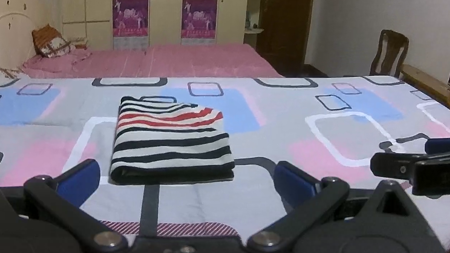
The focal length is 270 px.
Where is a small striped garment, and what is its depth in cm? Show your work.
Location: (171, 142)
Edge pixels: (114, 140), (229, 140)
Span in pixels = 229 − 114 = 115 px
Physical span ≈ 21.8 cm
Distance from the camera = focal length × physical span ÷ span in pixels = 270 × 21.8 ÷ 115 = 51.2 cm
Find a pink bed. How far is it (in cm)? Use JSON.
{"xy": [180, 61], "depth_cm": 195.4}
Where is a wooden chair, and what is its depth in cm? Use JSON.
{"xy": [389, 52], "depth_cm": 220.3}
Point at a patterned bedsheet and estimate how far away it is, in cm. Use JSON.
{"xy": [356, 142], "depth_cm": 58.5}
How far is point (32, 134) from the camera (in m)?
0.54
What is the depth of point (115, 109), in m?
0.70
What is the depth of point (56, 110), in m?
0.66
